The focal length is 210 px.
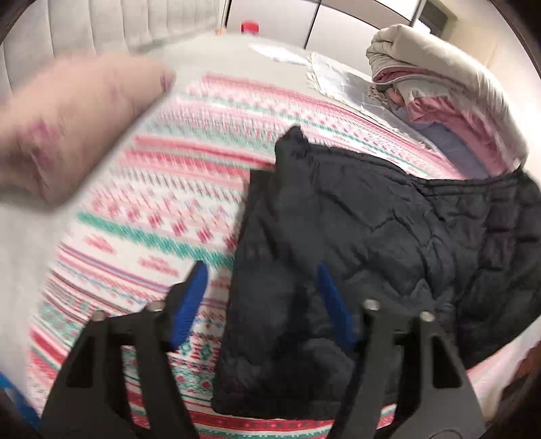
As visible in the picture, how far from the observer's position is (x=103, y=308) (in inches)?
5.38

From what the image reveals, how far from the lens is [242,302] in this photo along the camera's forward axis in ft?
0.475

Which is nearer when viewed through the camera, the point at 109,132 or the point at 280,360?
the point at 280,360

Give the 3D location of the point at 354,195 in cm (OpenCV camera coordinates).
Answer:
(10.9, -2.2, 22.8)

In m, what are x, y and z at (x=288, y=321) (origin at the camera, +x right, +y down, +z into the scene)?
(0.019, 0.079, 0.139)

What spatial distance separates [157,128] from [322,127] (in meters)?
0.315

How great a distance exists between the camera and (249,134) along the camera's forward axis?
1.059 feet

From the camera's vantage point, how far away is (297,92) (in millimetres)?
488

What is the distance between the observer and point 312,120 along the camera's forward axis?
40.2 cm

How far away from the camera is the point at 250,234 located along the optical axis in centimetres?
18.6

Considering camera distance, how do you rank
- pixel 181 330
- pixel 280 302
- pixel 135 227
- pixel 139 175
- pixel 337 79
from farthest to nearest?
1. pixel 337 79
2. pixel 139 175
3. pixel 135 227
4. pixel 280 302
5. pixel 181 330

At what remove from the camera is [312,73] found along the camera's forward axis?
0.655 m

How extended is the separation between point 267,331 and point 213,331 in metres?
0.054

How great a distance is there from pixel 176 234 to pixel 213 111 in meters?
0.255

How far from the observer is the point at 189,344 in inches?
5.67

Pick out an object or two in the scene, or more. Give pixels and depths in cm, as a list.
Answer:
- dark quilted jacket [355,243]: 19.4 cm
- patterned bedspread [162,209]: 21.3 cm

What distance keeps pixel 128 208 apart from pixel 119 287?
9.2 centimetres

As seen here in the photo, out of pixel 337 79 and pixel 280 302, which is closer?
pixel 280 302
